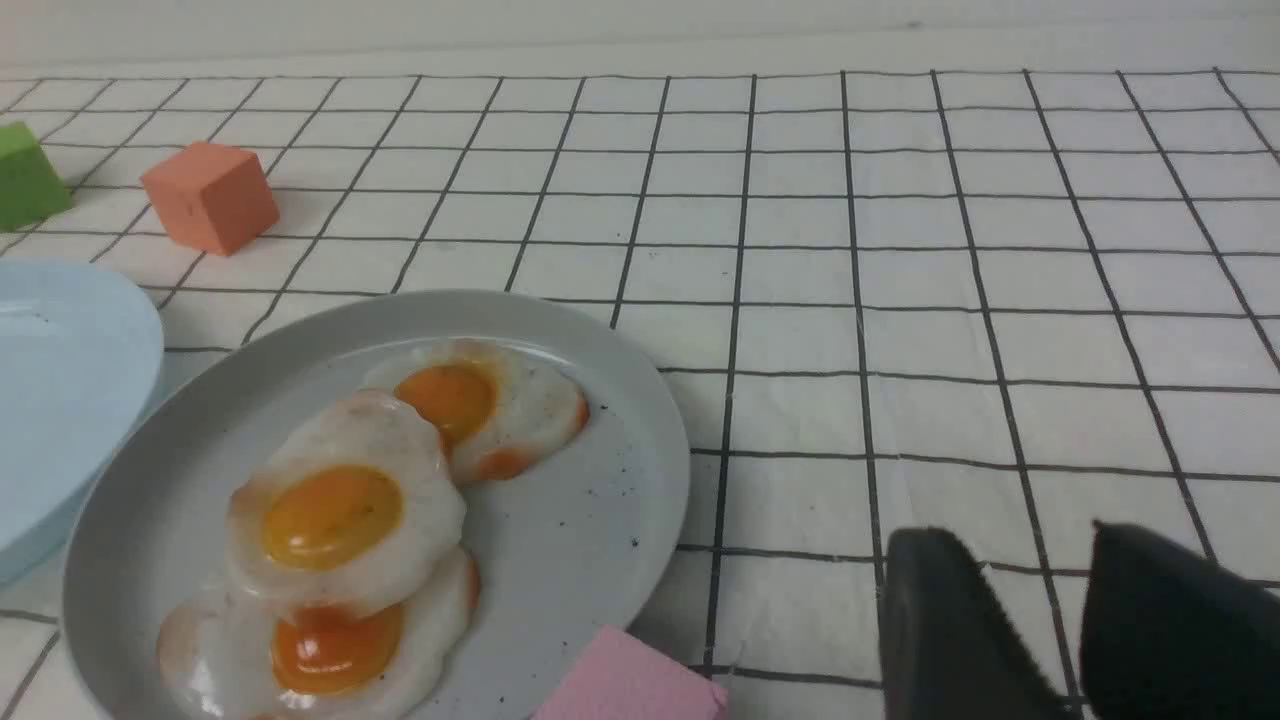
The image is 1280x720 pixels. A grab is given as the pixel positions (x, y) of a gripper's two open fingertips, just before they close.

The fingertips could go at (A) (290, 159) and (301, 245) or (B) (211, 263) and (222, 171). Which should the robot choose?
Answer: B

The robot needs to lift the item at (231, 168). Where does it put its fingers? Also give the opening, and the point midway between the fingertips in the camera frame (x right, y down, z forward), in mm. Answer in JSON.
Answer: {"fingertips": [[147, 211], [298, 212]], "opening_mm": 73, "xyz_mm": [-200, -76, 416]}

